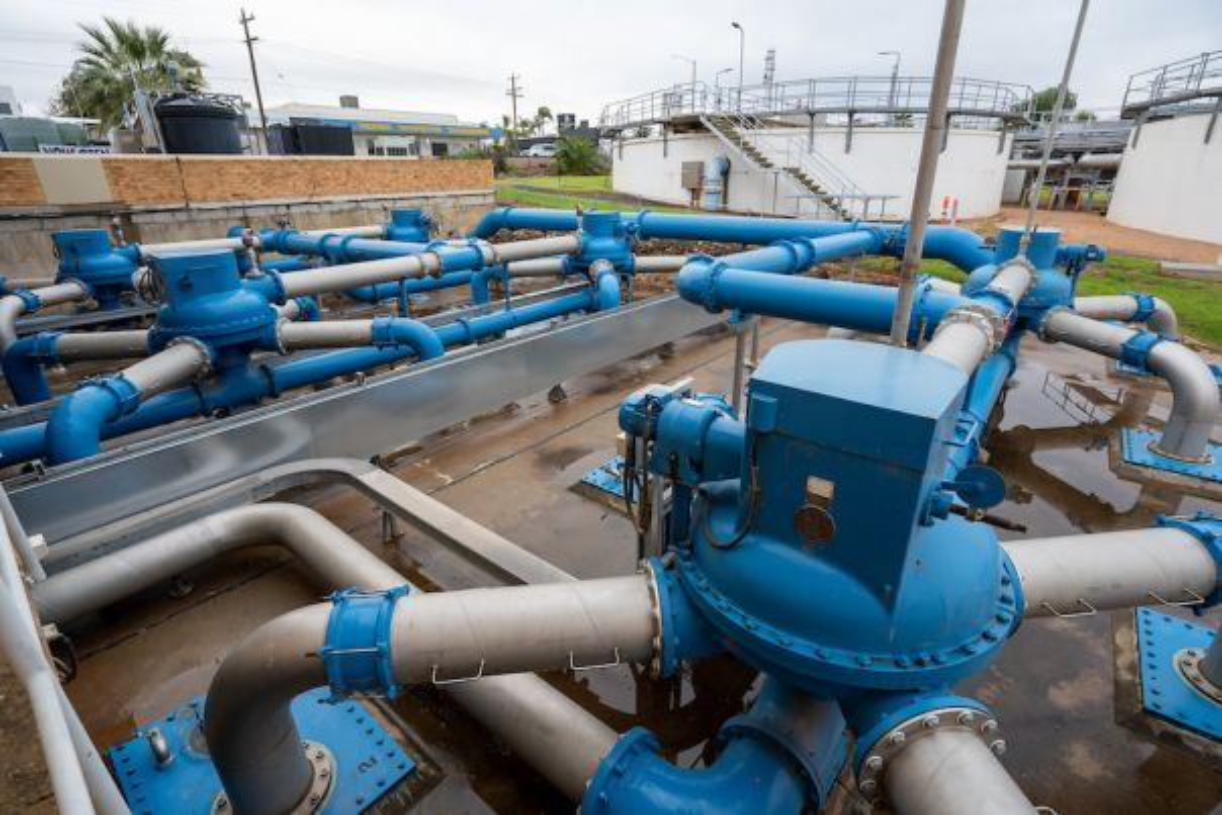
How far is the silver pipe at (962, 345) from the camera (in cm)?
280.3
